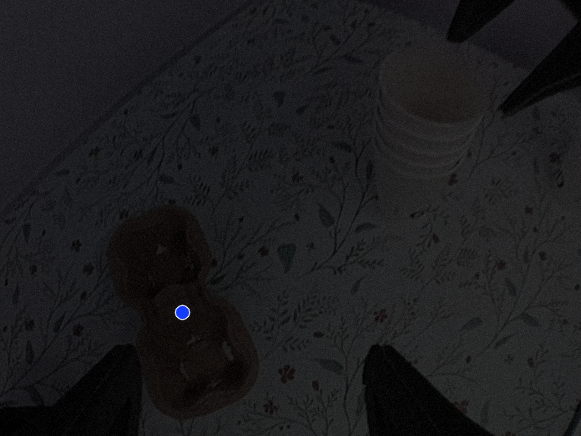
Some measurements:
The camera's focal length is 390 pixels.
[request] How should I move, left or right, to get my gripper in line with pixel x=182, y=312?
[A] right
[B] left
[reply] B
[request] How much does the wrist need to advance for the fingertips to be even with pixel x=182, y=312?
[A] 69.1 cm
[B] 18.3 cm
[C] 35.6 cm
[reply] B
